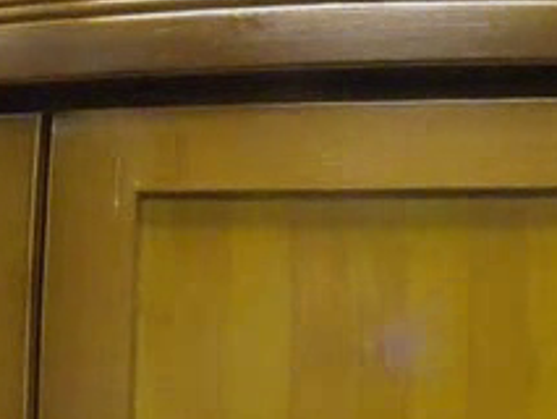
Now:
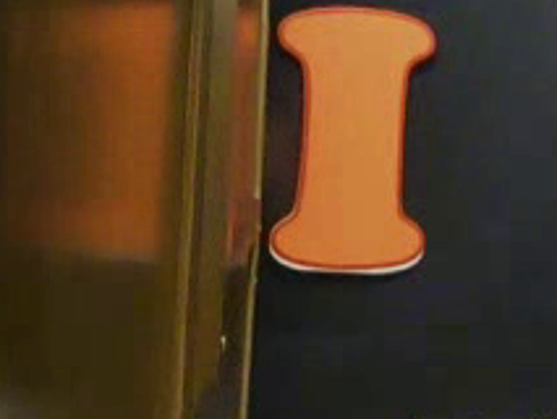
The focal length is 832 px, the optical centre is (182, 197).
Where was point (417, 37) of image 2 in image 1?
out of view
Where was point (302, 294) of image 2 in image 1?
out of view
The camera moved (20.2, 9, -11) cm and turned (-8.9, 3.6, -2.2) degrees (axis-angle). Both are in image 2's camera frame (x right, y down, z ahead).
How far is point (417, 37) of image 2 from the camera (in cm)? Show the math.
In image 1: out of view, so can't triangulate
Depth by eye: about 88.5 cm
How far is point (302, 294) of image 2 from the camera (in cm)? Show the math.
In image 1: out of view, so can't triangulate
Depth by eye: about 89.4 cm
